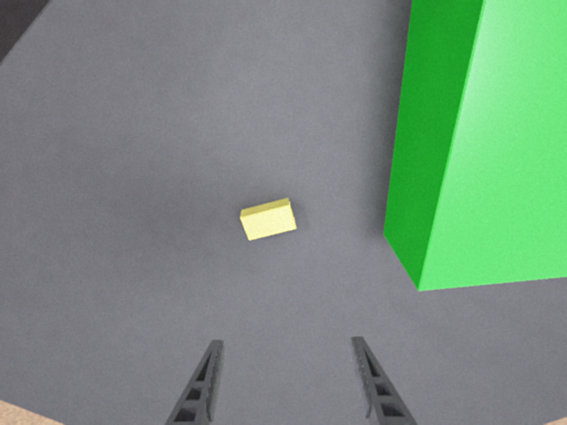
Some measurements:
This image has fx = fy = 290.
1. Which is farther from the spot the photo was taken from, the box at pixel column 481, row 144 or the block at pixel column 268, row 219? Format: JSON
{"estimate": "block"}
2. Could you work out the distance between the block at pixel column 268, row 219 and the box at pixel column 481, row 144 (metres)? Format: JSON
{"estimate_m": 0.154}
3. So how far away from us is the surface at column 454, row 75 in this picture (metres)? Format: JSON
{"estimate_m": 0.149}
